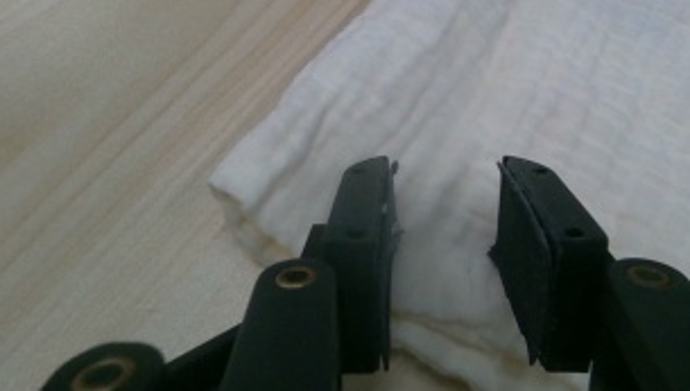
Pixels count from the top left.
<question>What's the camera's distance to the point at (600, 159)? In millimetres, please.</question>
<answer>Somewhere near 124 millimetres.</answer>
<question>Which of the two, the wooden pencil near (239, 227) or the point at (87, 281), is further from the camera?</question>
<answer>I can't find the wooden pencil in this picture.</answer>
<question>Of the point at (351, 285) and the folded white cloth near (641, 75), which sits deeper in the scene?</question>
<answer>The farther one is the folded white cloth near (641, 75).</answer>
